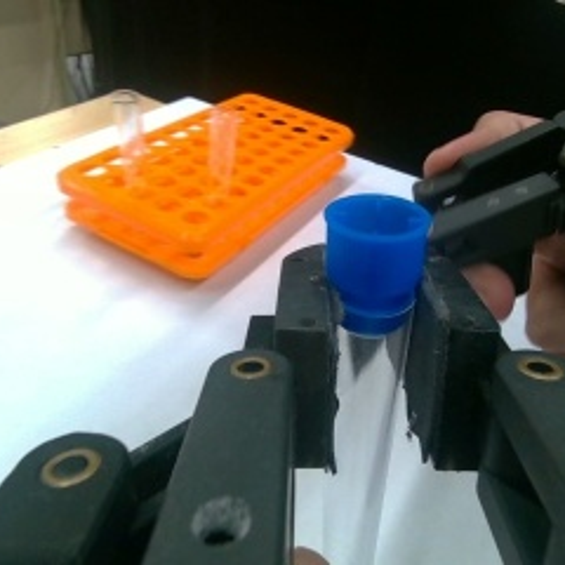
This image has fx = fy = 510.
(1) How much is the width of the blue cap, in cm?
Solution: approx. 2 centimetres
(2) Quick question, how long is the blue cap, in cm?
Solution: approx. 3 centimetres
